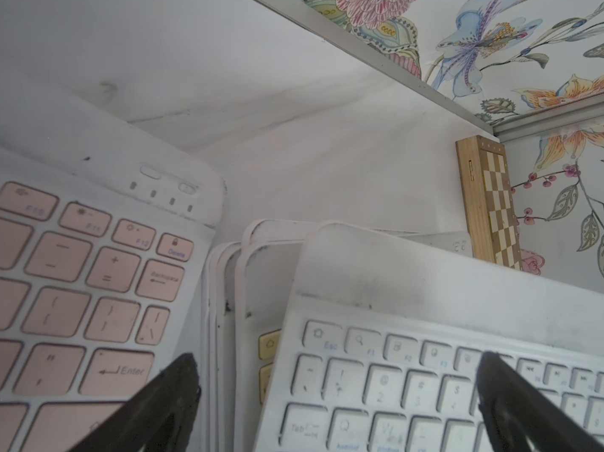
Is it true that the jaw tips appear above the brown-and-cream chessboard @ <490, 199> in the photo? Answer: no
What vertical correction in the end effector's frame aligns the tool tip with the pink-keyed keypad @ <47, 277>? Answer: up by 2.2 centimeters
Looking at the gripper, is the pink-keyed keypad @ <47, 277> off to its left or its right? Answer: left
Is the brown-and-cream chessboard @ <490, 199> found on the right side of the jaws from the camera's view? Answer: yes
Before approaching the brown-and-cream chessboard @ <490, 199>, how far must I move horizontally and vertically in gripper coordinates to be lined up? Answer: right by 20.0 centimeters, down by 7.2 centimeters
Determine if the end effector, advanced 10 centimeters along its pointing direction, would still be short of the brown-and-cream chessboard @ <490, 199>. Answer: yes
